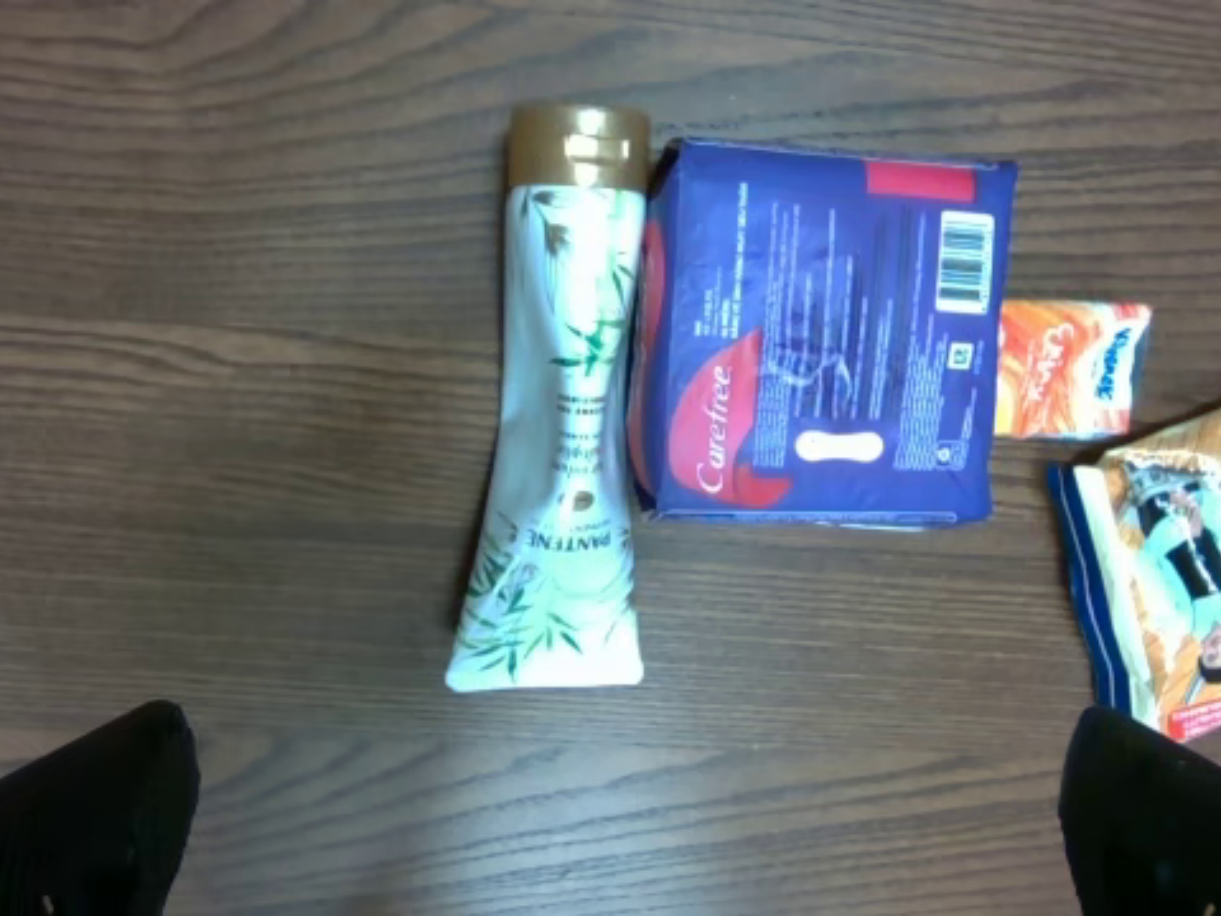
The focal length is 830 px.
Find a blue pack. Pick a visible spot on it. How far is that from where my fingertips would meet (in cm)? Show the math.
Where the fingertips would meet: pixel (609, 753), depth ≈ 9.5 cm
Blue pack: pixel (815, 354), depth ≈ 26.8 cm
Ahead = object depth − fingertip depth = 26.8 − 9.5 = 17.3 cm
Right of the fingertips ≈ 6.5 cm
Down from the fingertips ≈ -6.8 cm
Straight-line distance = √(ahead² + right² + down²) = √(17.3² + 6.5² + (-6.8)²) = 19.7 cm
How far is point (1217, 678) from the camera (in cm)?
33.2
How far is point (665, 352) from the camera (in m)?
0.268
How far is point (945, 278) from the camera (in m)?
0.268
